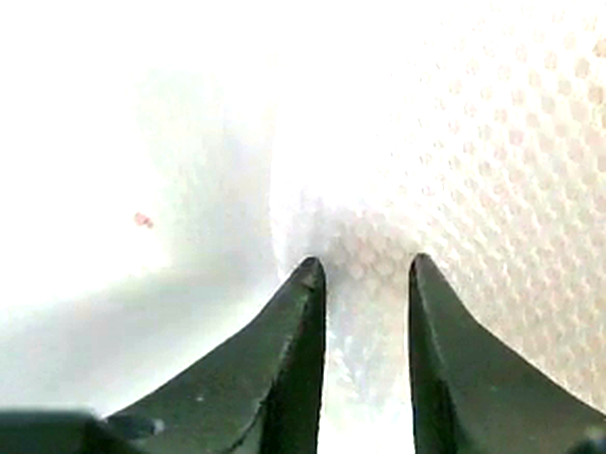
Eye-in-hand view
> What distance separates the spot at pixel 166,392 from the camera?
Approx. 4 in
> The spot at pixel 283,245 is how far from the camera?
Approx. 6 in
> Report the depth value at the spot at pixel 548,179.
Approx. 5 in
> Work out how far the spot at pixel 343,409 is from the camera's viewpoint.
Approx. 6 in
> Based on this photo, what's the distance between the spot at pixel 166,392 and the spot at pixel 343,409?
Approx. 3 in
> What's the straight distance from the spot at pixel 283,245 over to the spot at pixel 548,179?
Approx. 2 in
